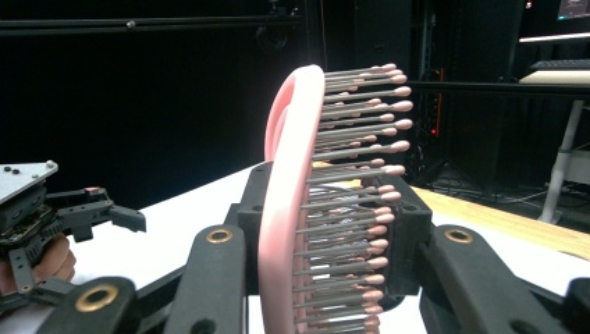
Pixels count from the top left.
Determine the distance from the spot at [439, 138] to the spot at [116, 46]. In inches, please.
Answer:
It comes to 74.2 in.
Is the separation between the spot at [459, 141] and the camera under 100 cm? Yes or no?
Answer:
no
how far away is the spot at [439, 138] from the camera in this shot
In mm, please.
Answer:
2027 mm from the camera.
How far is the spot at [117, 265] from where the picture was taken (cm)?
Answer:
I'd estimate 40.1 cm.
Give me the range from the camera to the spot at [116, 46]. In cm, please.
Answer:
Around 100.8 cm.
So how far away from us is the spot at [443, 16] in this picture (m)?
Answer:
Looks like 1.729 m.
